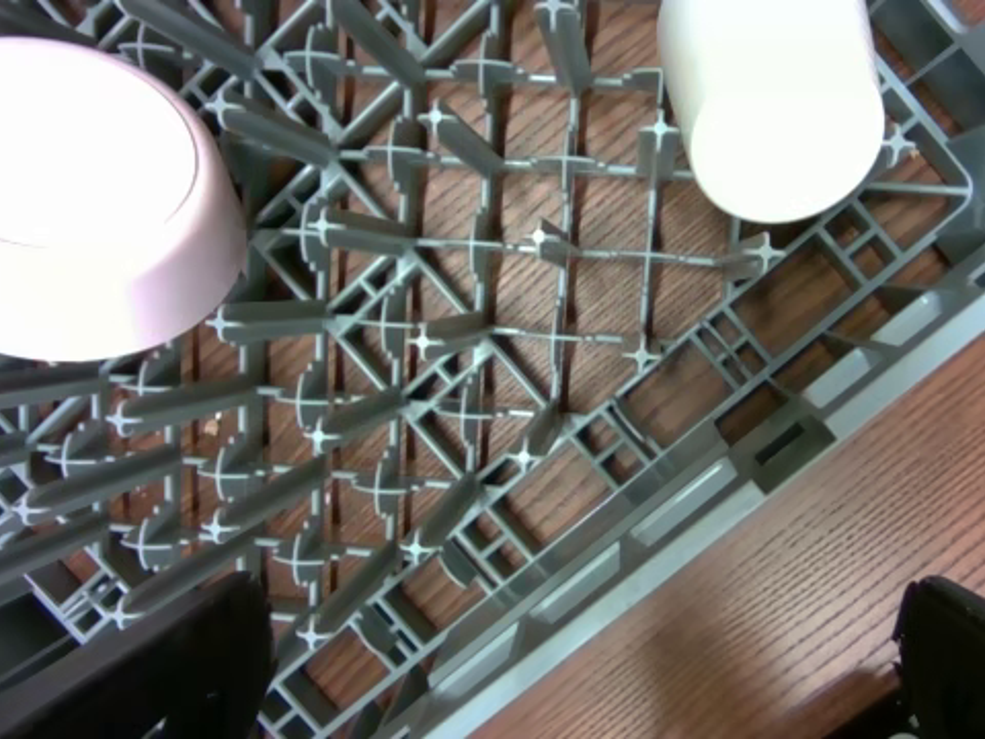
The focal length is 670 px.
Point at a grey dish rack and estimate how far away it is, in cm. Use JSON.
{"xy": [612, 493], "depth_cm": 31.1}
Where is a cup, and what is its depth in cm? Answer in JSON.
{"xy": [776, 103], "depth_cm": 19.1}
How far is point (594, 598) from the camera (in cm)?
23.0
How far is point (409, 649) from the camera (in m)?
0.32
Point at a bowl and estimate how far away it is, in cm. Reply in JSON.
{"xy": [58, 206], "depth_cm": 22.0}
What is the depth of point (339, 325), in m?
0.31
